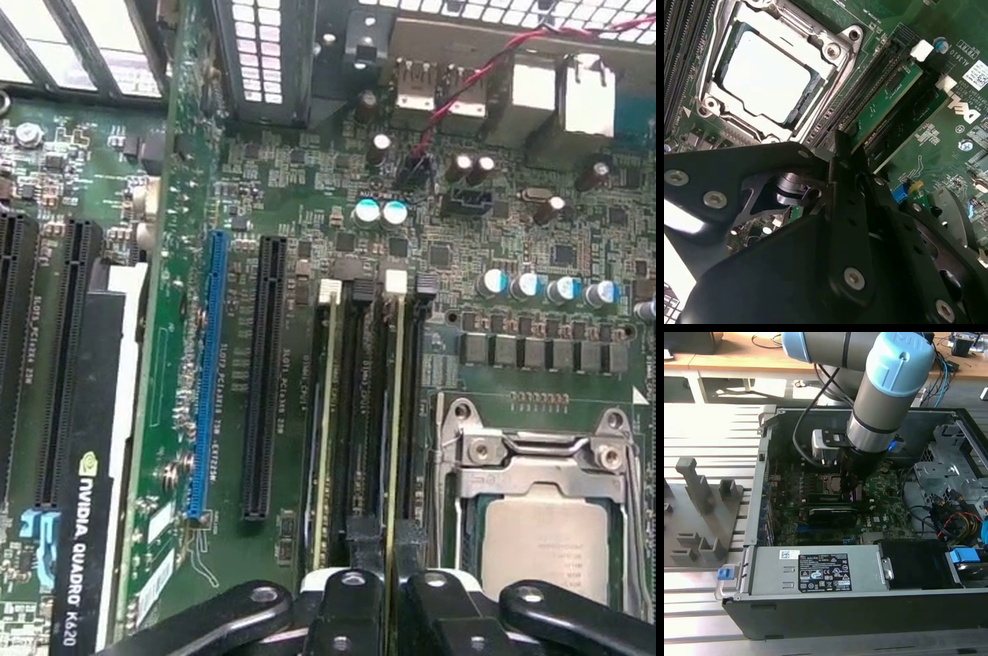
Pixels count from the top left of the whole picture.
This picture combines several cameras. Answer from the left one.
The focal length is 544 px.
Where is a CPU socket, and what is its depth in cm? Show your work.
Position in the image: (544, 506)
Opposite edges: (433, 499), (640, 513)
Size in pixels = √((640 - 433)² + (513 - 499)²) = 207 px
Real size ≈ 7.3 cm
Depth = focal length · real size / size in pixels = 544 · 7.3 / 207 = 19.2 cm
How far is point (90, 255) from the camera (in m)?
0.171
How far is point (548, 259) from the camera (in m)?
0.195
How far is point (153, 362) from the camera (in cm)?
11.0
